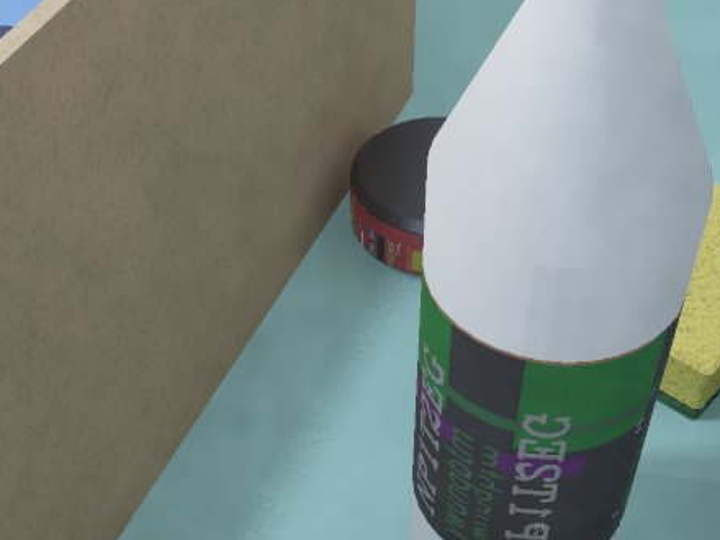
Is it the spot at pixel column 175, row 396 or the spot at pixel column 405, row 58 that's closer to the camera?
The spot at pixel column 175, row 396.

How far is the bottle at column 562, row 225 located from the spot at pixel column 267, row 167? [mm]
217 mm.

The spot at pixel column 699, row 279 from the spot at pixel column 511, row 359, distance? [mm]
210 mm.

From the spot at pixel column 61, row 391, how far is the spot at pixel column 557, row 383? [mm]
160 mm.

